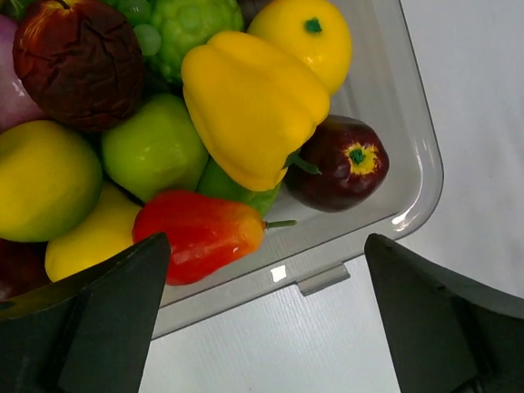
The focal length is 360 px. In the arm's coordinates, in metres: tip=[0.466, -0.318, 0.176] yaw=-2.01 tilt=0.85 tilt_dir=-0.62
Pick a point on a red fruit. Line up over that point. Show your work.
Red fruit: at (78, 63)
Going straight down, the gripper lands at: (248, 225)
Offset right in the image ≈ -0.088 m
Offset up in the image ≈ 0.084 m
Image right, in the arm's axes = (cos(yaw), sin(yaw)) = (cos(-2.01), sin(-2.01)) = (-0.425, -0.905)
Image up, in the arm's axes = (-sin(yaw), cos(yaw)) = (0.905, -0.425)
Move = offset right × image right + offset up × image up = -0.088 × (-0.425, -0.905) + 0.084 × (0.905, -0.425) = (0.113, 0.044) m
Goal = tip + move = (0.466, -0.318) + (0.113, 0.044) = (0.579, -0.274) m
Distance to move = √(0.113² + 0.044²) = 0.121 m
Lined up before the move (within 0.02 m)? 0.121 ≥ 0.02, so no
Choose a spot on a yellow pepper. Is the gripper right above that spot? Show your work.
Yellow pepper: at (256, 101)
Going straight down, the gripper lands at: (248, 225)
Offset right in the image ≈ 0.001 m
Offset up in the image ≈ 0.071 m
Image right, in the arm's axes = (cos(yaw), sin(yaw)) = (cos(-2.01), sin(-2.01)) = (-0.425, -0.905)
Image up, in the arm's axes = (-sin(yaw), cos(yaw)) = (0.905, -0.425)
Move = offset right × image right + offset up × image up = 0.001 × (-0.425, -0.905) + 0.071 × (0.905, -0.425) = (0.064, -0.031) m
Goal = tip + move = (0.466, -0.318) + (0.064, -0.031) = (0.530, -0.349) m
Distance to move = √(0.064² + (-0.031)²) = 0.071 m
Lined up (within 0.02 m)? 0.071 ≥ 0.02, so no
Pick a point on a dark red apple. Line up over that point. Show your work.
Dark red apple: at (344, 148)
Going straight down, the gripper lands at: (248, 225)
Offset right in the image ≈ 0.063 m
Offset up in the image ≈ 0.049 m
Image right, in the arm's axes = (cos(yaw), sin(yaw)) = (cos(-2.01), sin(-2.01)) = (-0.425, -0.905)
Image up, in the arm's axes = (-sin(yaw), cos(yaw)) = (0.905, -0.425)
Move = offset right × image right + offset up × image up = 0.063 × (-0.425, -0.905) + 0.049 × (0.905, -0.425) = (0.018, -0.078) m
Goal = tip + move = (0.466, -0.318) + (0.018, -0.078) = (0.484, -0.396) m
Distance to move = √(0.018² + (-0.078)²) = 0.080 m
Lined up before the move (within 0.02 m)? 0.080 ≥ 0.02, so no
